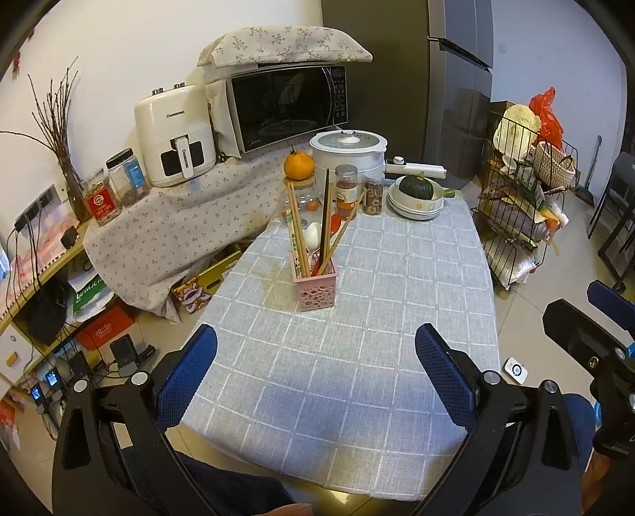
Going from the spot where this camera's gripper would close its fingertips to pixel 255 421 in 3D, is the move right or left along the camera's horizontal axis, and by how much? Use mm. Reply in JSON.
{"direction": "left", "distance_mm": 98}

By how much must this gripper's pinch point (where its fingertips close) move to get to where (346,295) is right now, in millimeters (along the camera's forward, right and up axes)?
(363, 60, -38)

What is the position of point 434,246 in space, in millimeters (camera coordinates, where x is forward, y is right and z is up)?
(575, 300, 33)

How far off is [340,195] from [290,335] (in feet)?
1.238

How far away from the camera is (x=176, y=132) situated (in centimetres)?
52.7

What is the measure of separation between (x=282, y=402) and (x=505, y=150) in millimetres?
869

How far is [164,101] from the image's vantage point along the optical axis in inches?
17.93

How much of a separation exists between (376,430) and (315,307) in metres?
0.256

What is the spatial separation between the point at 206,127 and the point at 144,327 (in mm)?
747

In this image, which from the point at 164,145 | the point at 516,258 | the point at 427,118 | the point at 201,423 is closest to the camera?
the point at 201,423

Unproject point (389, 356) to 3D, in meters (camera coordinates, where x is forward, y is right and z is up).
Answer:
(0.389, 0.126, -0.169)

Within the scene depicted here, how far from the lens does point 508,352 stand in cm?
57.2

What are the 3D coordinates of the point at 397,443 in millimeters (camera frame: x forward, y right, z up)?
(277, 121, -277)

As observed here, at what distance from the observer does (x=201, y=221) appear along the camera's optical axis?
2.341ft

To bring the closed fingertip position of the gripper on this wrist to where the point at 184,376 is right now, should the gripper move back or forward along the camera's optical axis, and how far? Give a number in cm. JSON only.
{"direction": "back", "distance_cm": 5.5}

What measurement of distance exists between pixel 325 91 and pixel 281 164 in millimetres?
311

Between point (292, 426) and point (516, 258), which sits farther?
point (516, 258)

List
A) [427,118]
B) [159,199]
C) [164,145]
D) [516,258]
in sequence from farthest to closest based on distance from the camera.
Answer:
[427,118] > [516,258] > [159,199] > [164,145]

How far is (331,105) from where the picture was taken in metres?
0.747

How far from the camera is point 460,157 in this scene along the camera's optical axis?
3.371 feet

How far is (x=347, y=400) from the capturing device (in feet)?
1.118

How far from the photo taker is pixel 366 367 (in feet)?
1.247

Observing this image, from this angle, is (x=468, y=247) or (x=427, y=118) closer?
(x=468, y=247)

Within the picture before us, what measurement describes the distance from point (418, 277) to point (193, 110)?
2.429 ft

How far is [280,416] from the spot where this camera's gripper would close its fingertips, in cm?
29.4

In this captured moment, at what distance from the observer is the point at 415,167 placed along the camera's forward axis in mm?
686

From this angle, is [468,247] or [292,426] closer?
[292,426]
